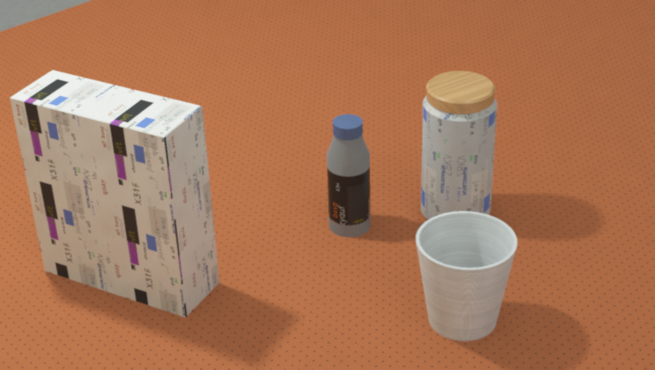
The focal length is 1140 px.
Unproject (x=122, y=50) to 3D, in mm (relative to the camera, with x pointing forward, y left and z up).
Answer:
(1573, 282, 186)

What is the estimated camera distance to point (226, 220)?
1217 mm

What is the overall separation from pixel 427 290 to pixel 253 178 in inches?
12.81

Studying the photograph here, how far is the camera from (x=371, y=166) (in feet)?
4.27

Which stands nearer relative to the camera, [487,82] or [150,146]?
[150,146]

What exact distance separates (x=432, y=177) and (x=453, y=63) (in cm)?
38.4

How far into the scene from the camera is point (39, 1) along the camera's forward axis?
3733 mm

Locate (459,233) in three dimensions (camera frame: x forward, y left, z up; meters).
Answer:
(1.064, -0.123, -0.045)

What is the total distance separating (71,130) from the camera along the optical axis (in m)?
1.02

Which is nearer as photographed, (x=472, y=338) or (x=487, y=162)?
(x=472, y=338)

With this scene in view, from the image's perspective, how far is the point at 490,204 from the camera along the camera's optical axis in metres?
1.20

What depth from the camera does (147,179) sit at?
1010 millimetres

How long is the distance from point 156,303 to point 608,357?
422 mm

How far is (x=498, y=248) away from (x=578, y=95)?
44.6 centimetres

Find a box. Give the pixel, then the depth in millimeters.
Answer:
[119,189], 1034 millimeters

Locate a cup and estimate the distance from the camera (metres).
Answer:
(464,290), 0.999 metres

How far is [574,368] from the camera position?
3.311ft

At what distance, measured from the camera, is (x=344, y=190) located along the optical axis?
3.787 feet

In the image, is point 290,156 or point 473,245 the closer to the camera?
point 473,245
